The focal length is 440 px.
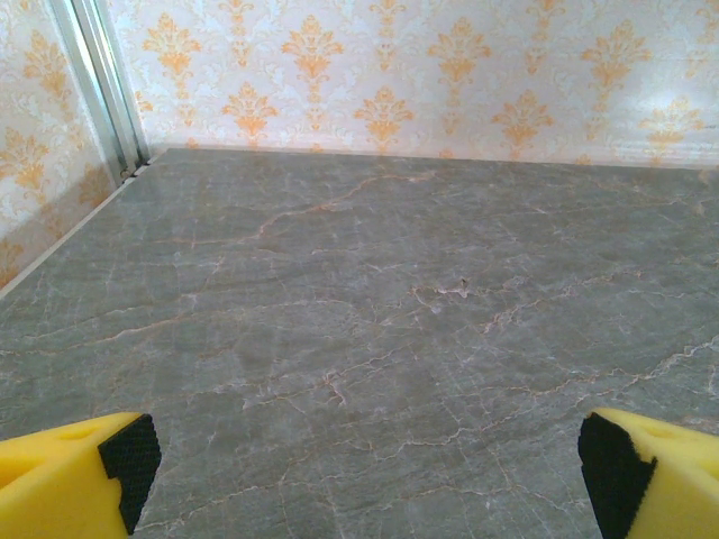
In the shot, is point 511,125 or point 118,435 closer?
point 118,435

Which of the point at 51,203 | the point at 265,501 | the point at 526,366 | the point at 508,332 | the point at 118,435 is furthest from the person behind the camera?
the point at 51,203

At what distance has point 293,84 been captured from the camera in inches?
17.77

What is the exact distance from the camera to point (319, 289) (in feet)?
0.957

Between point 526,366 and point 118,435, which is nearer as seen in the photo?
point 118,435

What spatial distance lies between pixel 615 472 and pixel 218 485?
16.1cm

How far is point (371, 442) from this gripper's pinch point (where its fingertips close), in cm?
11.8

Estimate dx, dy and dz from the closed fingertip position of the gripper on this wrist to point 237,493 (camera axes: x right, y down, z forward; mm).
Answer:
(-50, 59, 91)

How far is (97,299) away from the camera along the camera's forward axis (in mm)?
285

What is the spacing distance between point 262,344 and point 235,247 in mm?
105

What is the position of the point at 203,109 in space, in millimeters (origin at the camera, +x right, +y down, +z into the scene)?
(-163, -174, 476)

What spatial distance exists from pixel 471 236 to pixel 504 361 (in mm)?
127

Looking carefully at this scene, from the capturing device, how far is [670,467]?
6.5 cm

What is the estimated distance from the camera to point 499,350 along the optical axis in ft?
0.812

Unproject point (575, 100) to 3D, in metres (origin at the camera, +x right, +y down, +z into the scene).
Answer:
(0.218, -0.167, 0.430)

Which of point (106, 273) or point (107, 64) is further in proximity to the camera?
point (107, 64)

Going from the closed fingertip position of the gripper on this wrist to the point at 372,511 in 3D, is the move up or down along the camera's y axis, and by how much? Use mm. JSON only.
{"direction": "down", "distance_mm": 63}

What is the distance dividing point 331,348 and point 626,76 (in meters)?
0.389

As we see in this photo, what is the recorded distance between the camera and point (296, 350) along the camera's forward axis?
0.248m

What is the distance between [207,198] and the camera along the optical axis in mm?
395

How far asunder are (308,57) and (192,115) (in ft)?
0.476

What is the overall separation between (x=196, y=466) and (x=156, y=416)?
0.038m

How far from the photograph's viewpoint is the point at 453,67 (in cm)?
42.5

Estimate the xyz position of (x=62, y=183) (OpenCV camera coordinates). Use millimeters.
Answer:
(-283, -84, 424)

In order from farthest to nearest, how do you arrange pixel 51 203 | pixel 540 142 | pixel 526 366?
pixel 540 142 → pixel 51 203 → pixel 526 366

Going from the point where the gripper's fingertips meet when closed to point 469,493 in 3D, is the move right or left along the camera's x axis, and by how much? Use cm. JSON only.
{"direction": "right", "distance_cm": 4.7}

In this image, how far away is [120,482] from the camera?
85 millimetres
